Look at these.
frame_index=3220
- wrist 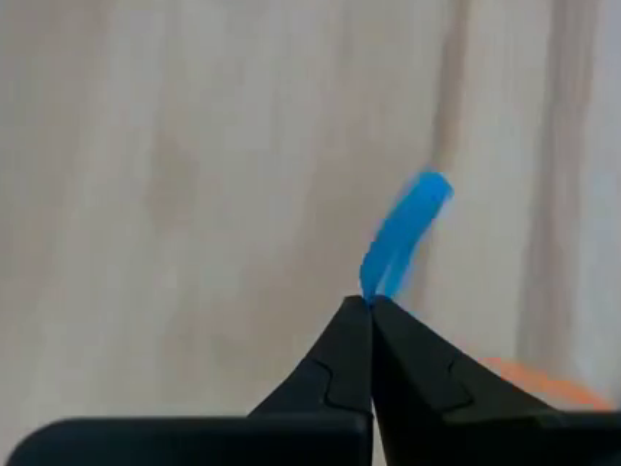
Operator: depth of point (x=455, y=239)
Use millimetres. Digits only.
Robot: 194
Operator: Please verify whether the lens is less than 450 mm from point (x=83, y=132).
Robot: Yep
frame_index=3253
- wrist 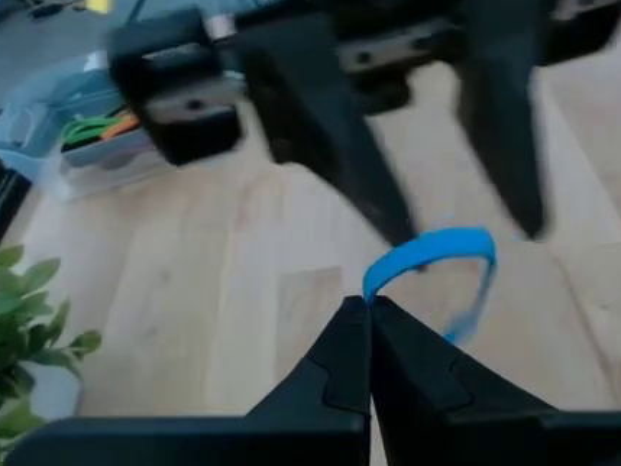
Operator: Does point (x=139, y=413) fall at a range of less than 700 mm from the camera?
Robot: Yep
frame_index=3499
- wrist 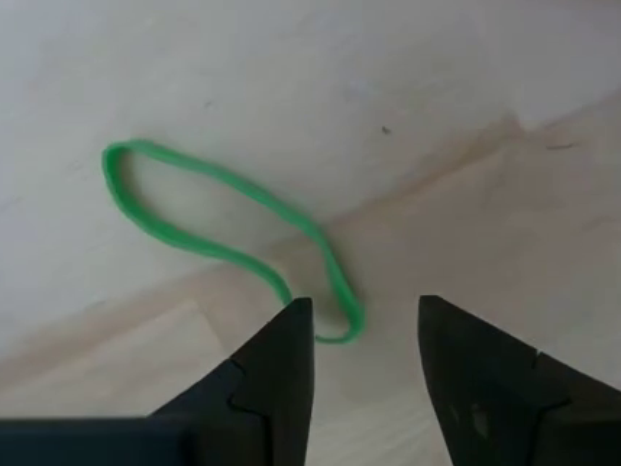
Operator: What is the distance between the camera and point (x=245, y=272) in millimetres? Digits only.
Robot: 123
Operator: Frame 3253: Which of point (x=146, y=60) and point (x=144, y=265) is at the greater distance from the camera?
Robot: point (x=144, y=265)
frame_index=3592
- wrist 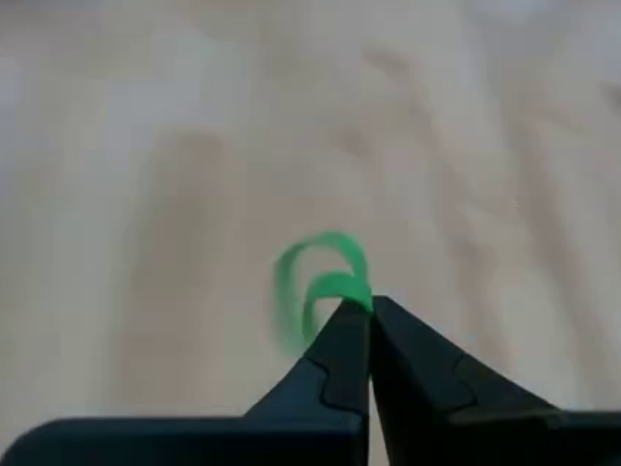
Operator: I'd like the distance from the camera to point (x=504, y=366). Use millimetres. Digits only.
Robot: 228
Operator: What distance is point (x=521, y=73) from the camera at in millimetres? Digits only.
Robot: 337
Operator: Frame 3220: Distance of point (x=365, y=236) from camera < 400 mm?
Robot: Yep
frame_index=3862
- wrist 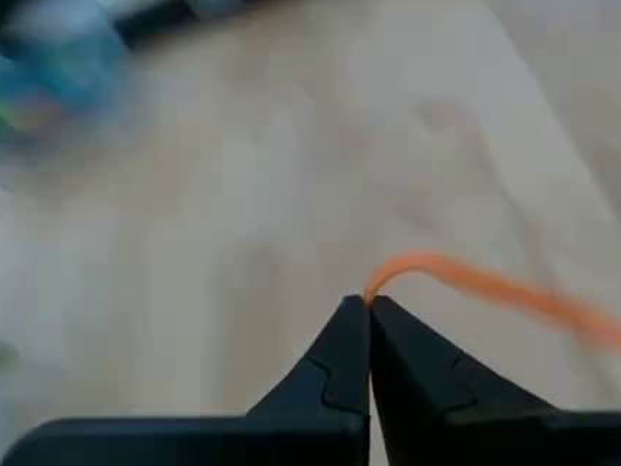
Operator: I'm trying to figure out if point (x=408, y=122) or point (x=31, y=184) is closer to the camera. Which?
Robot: point (x=408, y=122)
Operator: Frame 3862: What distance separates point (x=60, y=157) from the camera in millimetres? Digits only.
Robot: 418
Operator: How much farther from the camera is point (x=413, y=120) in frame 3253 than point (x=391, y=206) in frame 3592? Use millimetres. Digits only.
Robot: 137
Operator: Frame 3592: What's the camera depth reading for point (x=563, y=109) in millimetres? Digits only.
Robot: 319
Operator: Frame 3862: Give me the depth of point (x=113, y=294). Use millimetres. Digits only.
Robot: 318
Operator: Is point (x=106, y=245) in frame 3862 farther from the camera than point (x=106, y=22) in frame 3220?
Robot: Yep
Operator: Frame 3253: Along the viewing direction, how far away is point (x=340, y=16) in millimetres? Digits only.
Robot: 151
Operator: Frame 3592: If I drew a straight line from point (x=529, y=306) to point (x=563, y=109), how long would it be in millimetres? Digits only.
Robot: 157
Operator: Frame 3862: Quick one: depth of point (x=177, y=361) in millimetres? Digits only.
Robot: 275
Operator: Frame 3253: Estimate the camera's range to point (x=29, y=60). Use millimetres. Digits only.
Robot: 3012
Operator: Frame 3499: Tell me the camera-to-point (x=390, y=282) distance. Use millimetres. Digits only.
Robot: 118
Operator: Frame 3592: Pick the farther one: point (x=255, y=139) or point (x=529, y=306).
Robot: point (x=255, y=139)
